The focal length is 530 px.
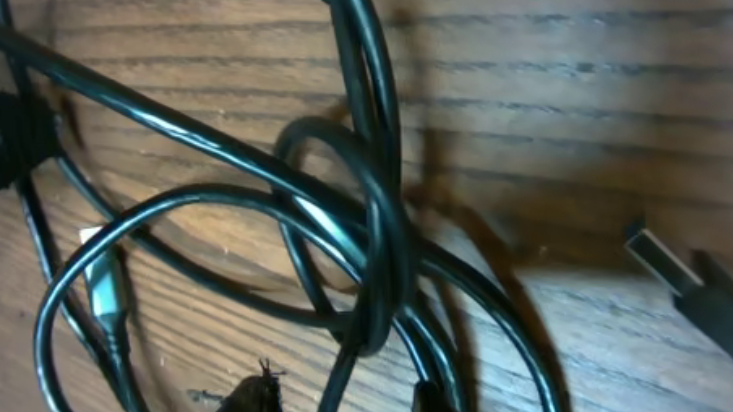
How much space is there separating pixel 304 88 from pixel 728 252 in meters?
0.088

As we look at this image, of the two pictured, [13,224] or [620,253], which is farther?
[13,224]

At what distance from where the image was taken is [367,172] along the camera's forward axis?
0.310ft

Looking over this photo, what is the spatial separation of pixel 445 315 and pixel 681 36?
71 mm

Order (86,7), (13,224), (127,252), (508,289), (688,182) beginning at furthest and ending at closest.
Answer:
(13,224), (127,252), (86,7), (508,289), (688,182)

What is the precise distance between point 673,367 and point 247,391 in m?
0.081

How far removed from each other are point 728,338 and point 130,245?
15.4cm

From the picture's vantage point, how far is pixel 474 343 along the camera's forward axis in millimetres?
120

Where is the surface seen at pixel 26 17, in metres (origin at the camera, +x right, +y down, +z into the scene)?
(-0.098, -0.055, 0.149)

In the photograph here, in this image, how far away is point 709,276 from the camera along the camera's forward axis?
3.73 inches

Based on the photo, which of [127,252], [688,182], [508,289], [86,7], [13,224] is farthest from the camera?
[13,224]

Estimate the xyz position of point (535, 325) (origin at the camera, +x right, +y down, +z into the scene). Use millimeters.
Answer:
(36, 25, 112)

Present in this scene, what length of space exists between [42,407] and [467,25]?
0.771 ft

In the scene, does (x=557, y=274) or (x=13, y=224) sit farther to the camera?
(x=13, y=224)

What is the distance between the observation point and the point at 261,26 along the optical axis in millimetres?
117

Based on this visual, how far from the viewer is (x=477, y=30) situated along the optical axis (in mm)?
99

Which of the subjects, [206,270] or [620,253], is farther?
[206,270]

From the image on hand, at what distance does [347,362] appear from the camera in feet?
0.412

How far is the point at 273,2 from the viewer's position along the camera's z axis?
0.114 meters

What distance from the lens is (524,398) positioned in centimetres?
11.9

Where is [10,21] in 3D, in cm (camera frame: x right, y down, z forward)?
(-10.6, -5.5, 15.2)

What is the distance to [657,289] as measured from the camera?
0.099 metres
